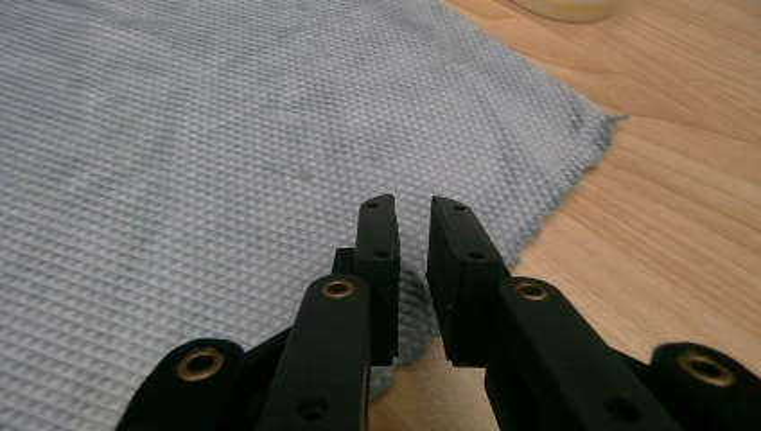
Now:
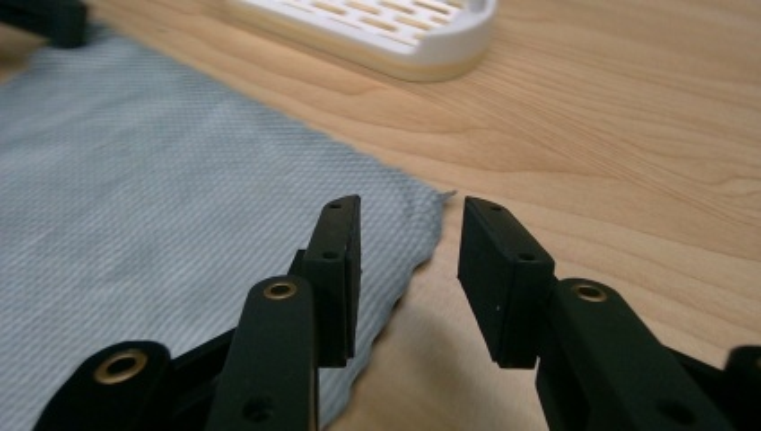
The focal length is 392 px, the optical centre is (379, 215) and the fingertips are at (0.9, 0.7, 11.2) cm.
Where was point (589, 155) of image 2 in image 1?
[721, 116]
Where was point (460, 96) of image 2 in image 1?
[593, 40]
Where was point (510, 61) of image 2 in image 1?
[642, 18]
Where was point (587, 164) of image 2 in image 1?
[719, 124]
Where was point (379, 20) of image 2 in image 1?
out of view
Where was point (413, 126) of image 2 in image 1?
[549, 58]
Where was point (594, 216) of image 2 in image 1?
[727, 171]
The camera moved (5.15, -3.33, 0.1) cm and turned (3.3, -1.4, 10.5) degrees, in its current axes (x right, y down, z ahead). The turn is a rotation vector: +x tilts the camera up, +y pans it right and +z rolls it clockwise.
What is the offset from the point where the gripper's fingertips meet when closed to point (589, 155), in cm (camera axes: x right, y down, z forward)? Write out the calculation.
Same point in image 1: (721, 116)
Lens distortion: small
With the camera's turn undone = (721, 116) rotated by (-3.3, 1.4, -10.5) degrees = (710, 76)
Disparity in x = 710 - 589 = 121 px
Pixels from centre = 710 - 379 = 331 px
Depth = (focal length * move right - pixels from centre * move ahead) / disparity = (392 * 5.15 - 331 * 0.1) / 121 = (2018.8 - 33.1) / 121 = 1985.7 / 121 = 16.4 cm
Right of the camera = (x - centre x) * depth / focal length = (589 - 379) * 16.4 / 392 = 8.8 cm
Down from the camera = (y - centre y) * depth / focal length = (155 - 215) * 16.4 / 392 = -2.5 cm
From the fingertips = (right, down, depth) - fingertips = (8.8, -2.5, 16.4) - (0.9, 0.7, 11.2) = (7.9, -3.2, 5.2) cm
Is that point where the fingertips would close? no
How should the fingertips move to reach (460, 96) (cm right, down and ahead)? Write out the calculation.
Same point in image 1: (593, 40)
Lens distortion: small
With the camera's turn undone = (593, 40) rotated by (-3.3, 1.4, -10.5) degrees = (567, 28)
Disparity in x = 567 - 460 = 107 px
Pixels from centre = 567 - 379 = 188 px
Depth = (focal length * move right - pixels from centre * move ahead) / disparity = (392 * 5.15 - 188 * 0.1) / 107 = (2018.8 - 18.8) / 107 = 2000 / 107 = 18.7 cm
Right of the camera = (x - centre x) * depth / focal length = (460 - 379) * 18.7 / 392 = 3.9 cm
Down from the camera = (y - centre y) * depth / focal length = (96 - 215) * 18.7 / 392 = -5.7 cm
From the fingertips = (right, down, depth) - fingertips = (3.9, -5.7, 18.7) - (0.9, 0.7, 11.2) = (3.0, -6.4, 7.5) cm
Is that point where the fingertips would close? no
